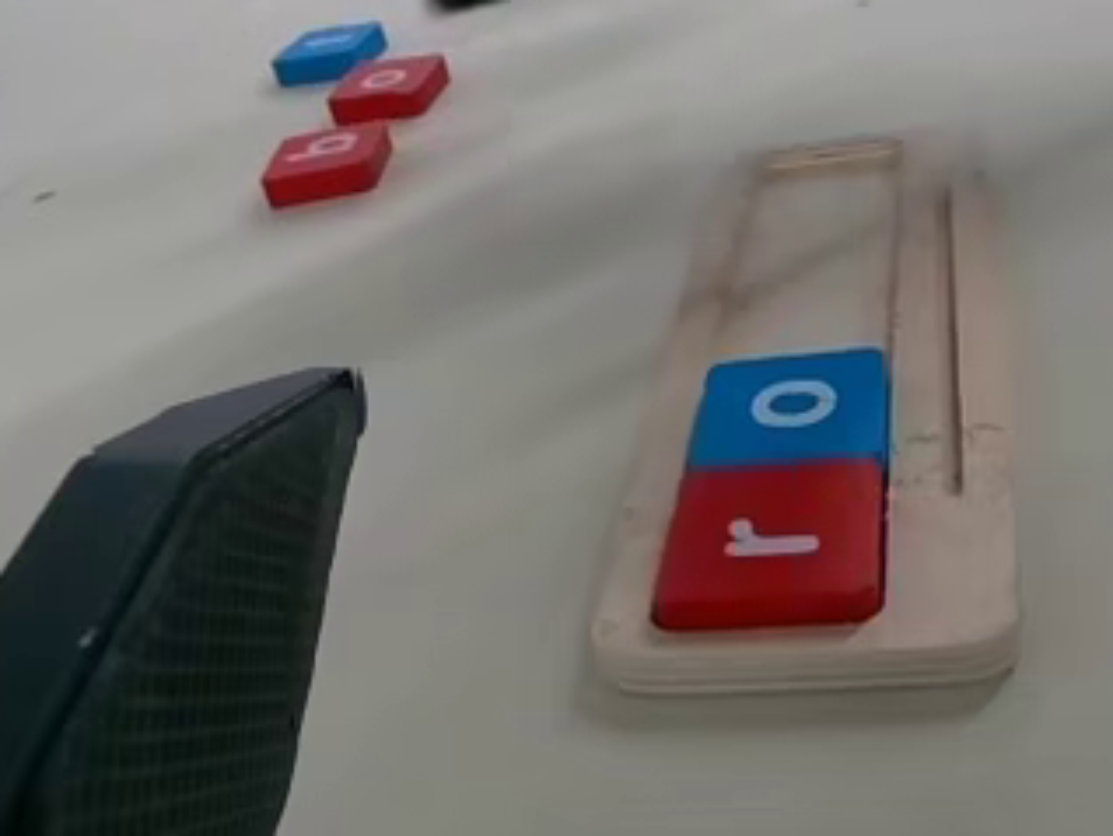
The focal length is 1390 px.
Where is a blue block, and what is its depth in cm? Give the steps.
Pixel: (771, 411)
Edge pixels: (699, 412), (888, 404)
Size in pixels = sqrt((888 - 699)**2 + (412 - 404)**2) = 189 px
True size ~ 3.0 cm
Depth = focal length * true size / size in pixels = 1390 * 3.0 / 189 = 22.1 cm
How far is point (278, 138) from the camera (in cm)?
42.5
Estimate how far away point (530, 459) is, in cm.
24.5
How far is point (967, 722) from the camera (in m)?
0.18
